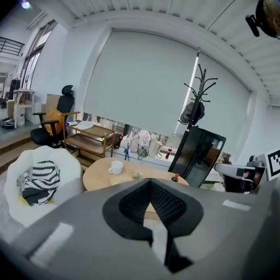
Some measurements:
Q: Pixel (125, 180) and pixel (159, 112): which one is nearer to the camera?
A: pixel (125, 180)
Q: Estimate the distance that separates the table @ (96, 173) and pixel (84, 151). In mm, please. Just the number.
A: 916
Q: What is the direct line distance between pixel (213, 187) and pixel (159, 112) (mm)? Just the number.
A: 1718
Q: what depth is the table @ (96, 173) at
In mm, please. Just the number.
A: 642
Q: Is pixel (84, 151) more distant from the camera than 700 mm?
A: yes
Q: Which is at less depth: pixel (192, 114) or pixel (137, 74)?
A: pixel (192, 114)
